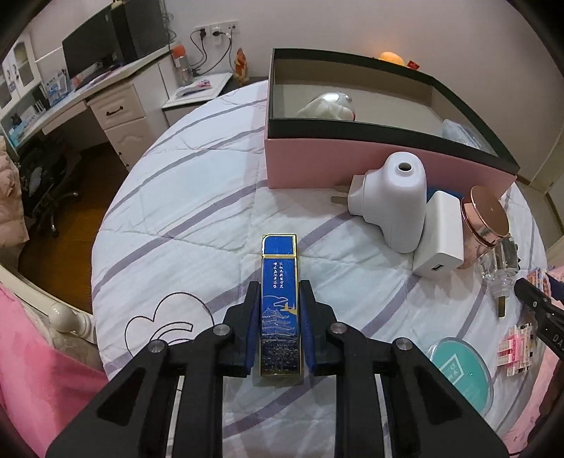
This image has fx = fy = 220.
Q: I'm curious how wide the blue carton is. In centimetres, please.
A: 1.8
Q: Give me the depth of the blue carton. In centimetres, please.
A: 9.1
